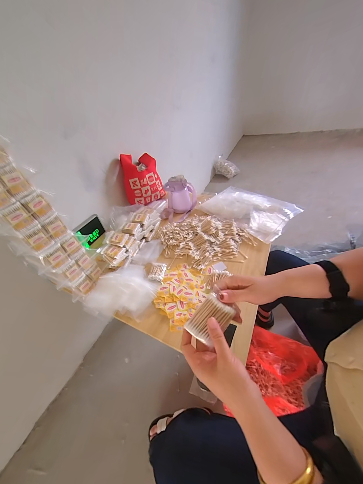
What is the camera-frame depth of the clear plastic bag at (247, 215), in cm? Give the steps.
Edge pixels: (198, 206), (302, 210)
Physical size across the view ~ 48.6 cm
Size in pixels = sqrt((302 - 198)**2 + (210 - 206)**2) = 104 px
Focal length ~ 180 px
Distance from the camera = focal length * physical size / size in pixels = 180 * 48.6 / 104 = 84.1 cm
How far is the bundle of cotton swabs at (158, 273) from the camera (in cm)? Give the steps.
Edge pixels: (160, 263), (154, 281)
Physical size across the view ~ 7.1 cm
Size in pixels = sqrt((160 - 154)**2 + (281 - 263)**2) = 19 px
Distance from the camera = focal length * physical size / size in pixels = 180 * 7.1 / 19 = 67.3 cm
